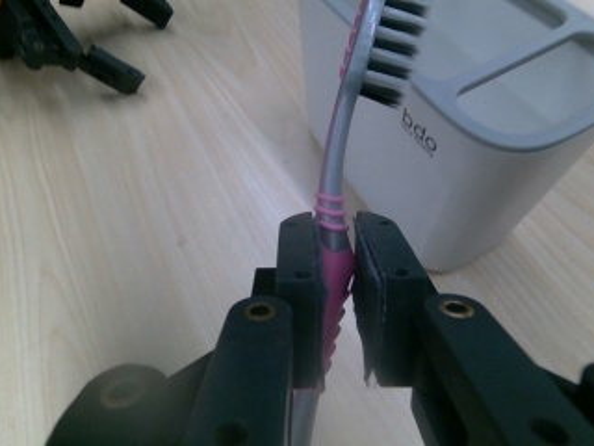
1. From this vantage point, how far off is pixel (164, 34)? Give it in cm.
I'd say 35.0 centimetres.
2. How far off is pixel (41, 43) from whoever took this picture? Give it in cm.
Somewhere near 26.2 centimetres.
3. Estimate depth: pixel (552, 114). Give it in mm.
It's roughly 182 millimetres from the lens.
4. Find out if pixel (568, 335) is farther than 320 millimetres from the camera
No
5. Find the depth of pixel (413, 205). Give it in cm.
18.8 centimetres.
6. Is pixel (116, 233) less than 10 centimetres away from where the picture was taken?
No
